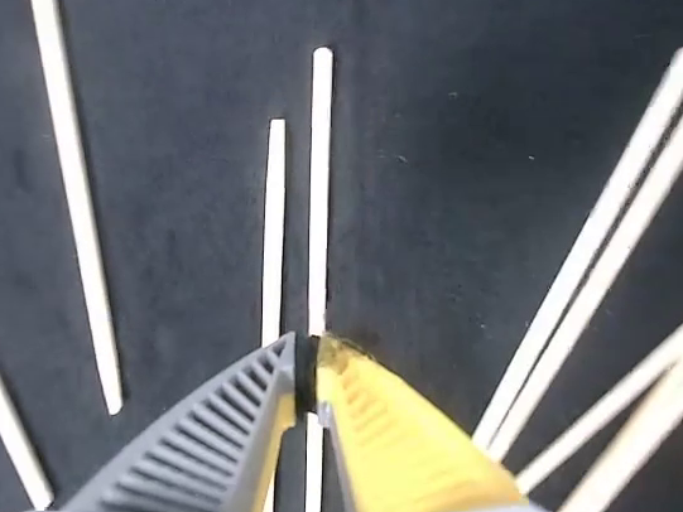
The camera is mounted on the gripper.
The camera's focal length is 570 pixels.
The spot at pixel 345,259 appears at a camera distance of 189 millimeters.
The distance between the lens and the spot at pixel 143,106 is 177 millimeters.
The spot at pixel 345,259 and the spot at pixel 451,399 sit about 63 millimeters from each other.
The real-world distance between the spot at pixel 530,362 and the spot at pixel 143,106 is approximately 151 millimeters.
